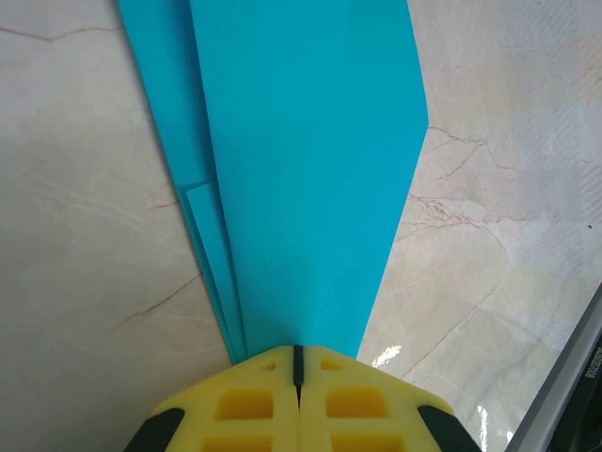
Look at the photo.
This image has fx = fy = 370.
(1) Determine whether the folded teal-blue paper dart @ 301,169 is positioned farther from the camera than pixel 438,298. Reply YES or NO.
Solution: NO
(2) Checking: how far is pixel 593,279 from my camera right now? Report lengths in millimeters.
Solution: 307 mm
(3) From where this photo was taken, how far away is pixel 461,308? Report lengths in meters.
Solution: 0.156 m
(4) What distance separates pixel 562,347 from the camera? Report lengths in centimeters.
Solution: 25.6 cm
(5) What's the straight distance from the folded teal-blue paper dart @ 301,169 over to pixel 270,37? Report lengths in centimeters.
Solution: 3.1 cm
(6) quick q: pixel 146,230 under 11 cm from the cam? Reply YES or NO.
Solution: YES
